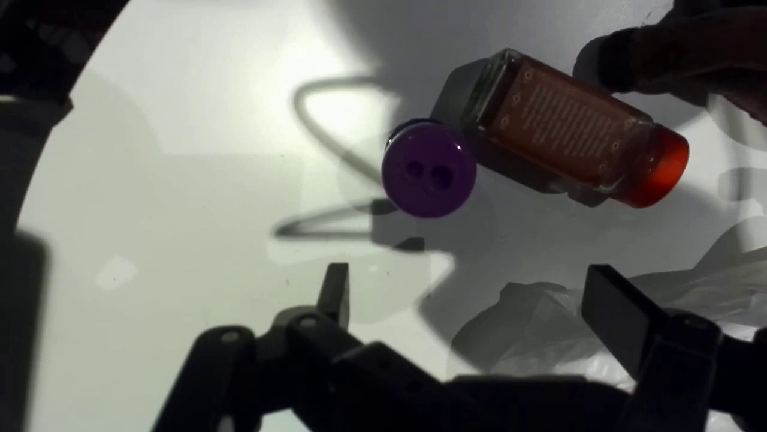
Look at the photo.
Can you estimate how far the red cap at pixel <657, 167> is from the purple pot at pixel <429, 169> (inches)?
It comes to 4.5 inches.

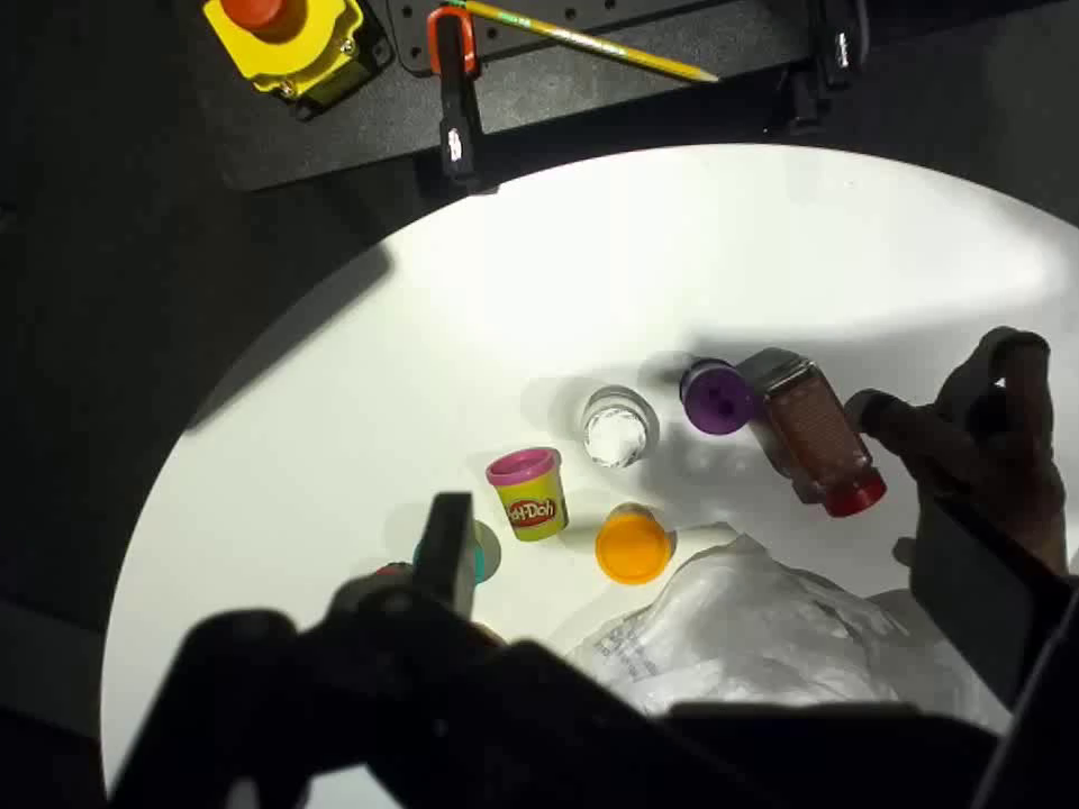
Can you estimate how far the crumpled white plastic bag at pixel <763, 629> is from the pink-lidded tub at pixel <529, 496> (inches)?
It comes to 7.9 inches.

